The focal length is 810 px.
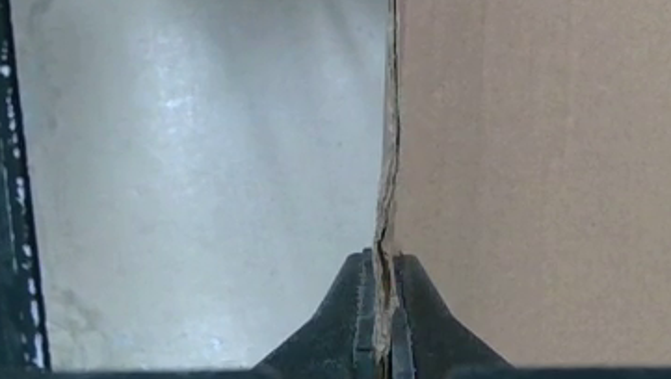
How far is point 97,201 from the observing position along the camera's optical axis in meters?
0.479

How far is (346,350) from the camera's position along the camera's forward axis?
9.5 centimetres

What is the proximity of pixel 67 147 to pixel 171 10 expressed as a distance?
10.1 cm

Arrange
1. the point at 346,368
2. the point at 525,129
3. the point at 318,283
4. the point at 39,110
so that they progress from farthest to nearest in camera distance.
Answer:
the point at 39,110
the point at 318,283
the point at 525,129
the point at 346,368

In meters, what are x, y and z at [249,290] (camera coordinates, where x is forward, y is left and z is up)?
(0.456, 0.046, -0.054)

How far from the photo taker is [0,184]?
19.30 inches

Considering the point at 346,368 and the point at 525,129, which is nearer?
the point at 346,368

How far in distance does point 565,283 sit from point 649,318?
0.025 m

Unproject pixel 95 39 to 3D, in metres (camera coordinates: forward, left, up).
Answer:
(0.489, 0.143, 0.091)

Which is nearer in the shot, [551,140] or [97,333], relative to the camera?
[551,140]

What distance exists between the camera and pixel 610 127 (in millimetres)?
187

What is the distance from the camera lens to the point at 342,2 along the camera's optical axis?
0.460 meters

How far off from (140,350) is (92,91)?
0.499 ft

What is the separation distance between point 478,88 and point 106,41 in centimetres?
35.8

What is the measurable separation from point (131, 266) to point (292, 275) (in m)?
0.094

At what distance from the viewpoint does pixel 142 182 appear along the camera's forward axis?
1.558 feet

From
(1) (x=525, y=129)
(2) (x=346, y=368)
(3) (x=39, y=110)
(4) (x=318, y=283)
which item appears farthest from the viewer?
(3) (x=39, y=110)

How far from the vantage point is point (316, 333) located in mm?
103

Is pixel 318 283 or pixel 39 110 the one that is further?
pixel 39 110

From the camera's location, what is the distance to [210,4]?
18.74 inches

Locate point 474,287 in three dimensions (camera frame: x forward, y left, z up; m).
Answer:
(0.175, -0.030, -0.021)

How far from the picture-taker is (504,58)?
0.596 feet

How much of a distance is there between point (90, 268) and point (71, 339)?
0.040m
